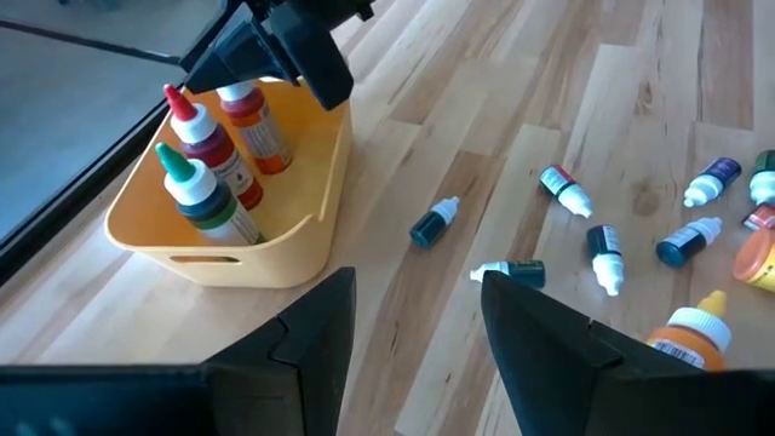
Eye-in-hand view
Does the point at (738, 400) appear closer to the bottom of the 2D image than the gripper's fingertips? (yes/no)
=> Yes
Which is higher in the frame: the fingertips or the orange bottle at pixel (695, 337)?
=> The fingertips
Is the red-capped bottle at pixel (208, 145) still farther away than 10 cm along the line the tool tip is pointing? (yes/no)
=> Yes
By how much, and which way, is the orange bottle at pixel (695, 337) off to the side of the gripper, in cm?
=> 15.6 cm to the right
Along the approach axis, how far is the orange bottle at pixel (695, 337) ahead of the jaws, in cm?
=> Around 8.1 cm
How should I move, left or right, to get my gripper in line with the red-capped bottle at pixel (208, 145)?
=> Left
